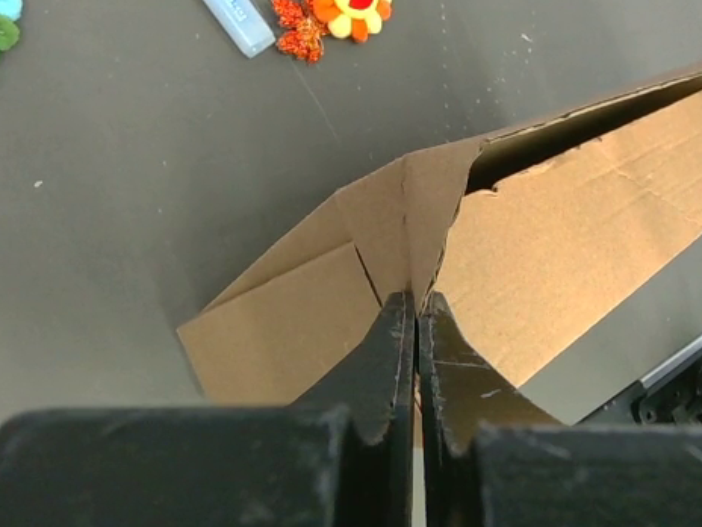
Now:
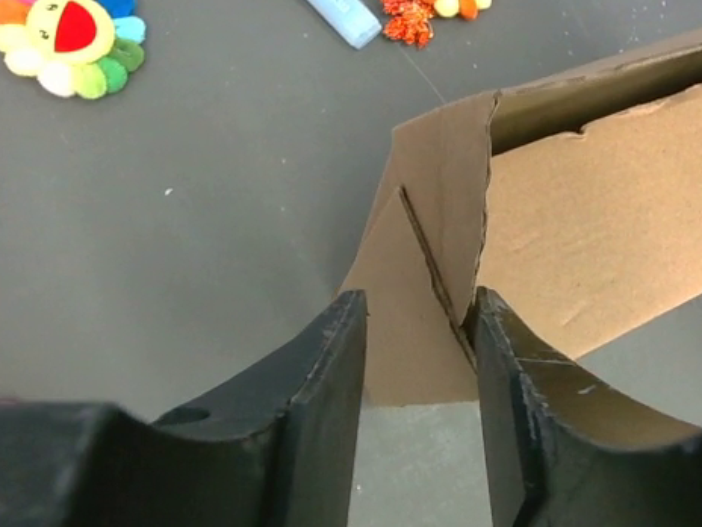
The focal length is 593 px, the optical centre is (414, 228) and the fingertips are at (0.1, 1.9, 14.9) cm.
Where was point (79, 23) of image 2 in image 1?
out of view
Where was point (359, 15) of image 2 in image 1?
[254, 25]
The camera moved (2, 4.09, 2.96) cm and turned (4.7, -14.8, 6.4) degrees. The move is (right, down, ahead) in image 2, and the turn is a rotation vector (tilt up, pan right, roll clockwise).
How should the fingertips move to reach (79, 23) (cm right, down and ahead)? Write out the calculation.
Match in image 1: out of view, so can't triangulate
Depth ~ 30.3 cm
Right of the camera ~ -17.4 cm
Down from the camera ~ -10.6 cm
Offset = (right, down, depth) - fingertips = (-17.4, -10.6, 30.3) - (0.1, 1.9, 14.9) = (-17.5, -12.5, 15.4) cm
Between the fingers? no
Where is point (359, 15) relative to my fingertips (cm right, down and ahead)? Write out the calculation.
Match in image 1: (254, 25)
Lens distortion: small
Corrected for the turn = (254, 25) rotated by (-4.7, 14.8, -6.4) degrees = (395, 94)
Shift in y = 94 - 15 = 79 px
Pixels from centre = 94 - 228 = -134 px
Depth = (focal length * move down - pixels from centre * move ahead) / shift = (593 * 4.09 - (-134) * 2.96) / 79 = (2425.37 - (-396.64)) / 79 = 2822.01 / 79 = 35.7 cm
Right of the camera = (x - centre x) * depth / focal length = (359 - 414) * 35.7 / 593 = -3.3 cm
Down from the camera = (y - centre y) * depth / focal length = (15 - 228) * 35.7 / 593 = -12.8 cm
Offset = (right, down, depth) - fingertips = (-3.3, -12.8, 35.7) - (0.1, 1.9, 14.9) = (-3.4, -14.7, 20.8) cm
Between the fingers? no
